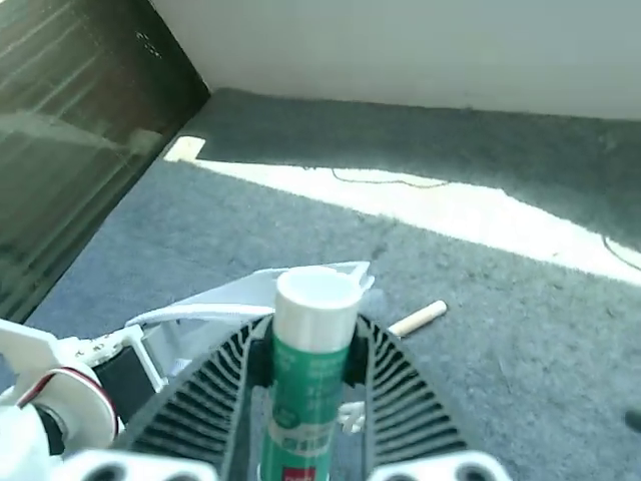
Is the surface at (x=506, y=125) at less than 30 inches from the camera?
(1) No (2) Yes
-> (2) Yes
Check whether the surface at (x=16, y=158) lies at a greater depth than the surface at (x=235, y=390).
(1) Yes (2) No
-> (1) Yes
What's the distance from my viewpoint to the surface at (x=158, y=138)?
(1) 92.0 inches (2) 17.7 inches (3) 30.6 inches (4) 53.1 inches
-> (3) 30.6 inches
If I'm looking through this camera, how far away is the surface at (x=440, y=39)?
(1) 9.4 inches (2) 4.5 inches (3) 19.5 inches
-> (3) 19.5 inches
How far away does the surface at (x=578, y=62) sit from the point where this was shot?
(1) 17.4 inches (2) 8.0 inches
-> (1) 17.4 inches
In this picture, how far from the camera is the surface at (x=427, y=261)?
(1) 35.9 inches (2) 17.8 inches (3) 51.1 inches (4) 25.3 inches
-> (2) 17.8 inches
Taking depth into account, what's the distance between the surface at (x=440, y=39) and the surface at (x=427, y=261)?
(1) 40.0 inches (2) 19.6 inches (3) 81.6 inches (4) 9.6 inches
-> (4) 9.6 inches
